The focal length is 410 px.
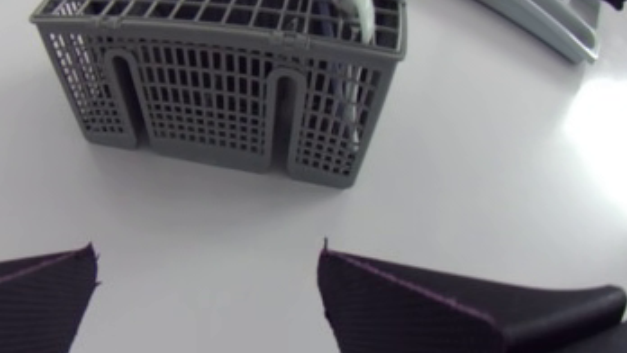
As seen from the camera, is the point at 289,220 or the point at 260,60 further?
the point at 289,220

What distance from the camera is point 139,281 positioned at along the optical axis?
22.7 centimetres

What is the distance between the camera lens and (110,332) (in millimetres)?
205

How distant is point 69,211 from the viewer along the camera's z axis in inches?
9.66

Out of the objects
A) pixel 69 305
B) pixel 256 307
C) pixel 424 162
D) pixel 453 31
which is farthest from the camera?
pixel 453 31

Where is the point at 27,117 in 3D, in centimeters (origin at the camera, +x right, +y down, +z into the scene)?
(-24.3, -5.0, 28.7)

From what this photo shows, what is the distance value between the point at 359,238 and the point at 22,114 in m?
0.300

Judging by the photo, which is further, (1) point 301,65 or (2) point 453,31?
(2) point 453,31

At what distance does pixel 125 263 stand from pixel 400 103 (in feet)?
0.840

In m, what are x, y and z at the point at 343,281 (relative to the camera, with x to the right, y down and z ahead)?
(0.008, 0.025, 0.096)

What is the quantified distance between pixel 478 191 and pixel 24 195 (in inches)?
13.60

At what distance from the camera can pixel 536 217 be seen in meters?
0.298

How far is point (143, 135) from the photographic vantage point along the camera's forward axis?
0.939ft

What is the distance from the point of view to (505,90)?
385 mm

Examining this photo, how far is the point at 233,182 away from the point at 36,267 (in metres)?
0.215

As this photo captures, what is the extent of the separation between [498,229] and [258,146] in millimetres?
188

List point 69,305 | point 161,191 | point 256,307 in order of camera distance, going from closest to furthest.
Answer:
1. point 69,305
2. point 256,307
3. point 161,191

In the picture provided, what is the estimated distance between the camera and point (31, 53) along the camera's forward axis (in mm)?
338

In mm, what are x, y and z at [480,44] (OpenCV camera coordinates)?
(200, -146, 431)

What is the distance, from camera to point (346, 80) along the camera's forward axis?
0.713 ft

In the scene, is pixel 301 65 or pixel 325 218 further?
pixel 325 218

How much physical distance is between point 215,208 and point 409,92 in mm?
204

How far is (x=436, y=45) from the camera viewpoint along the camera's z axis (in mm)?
412
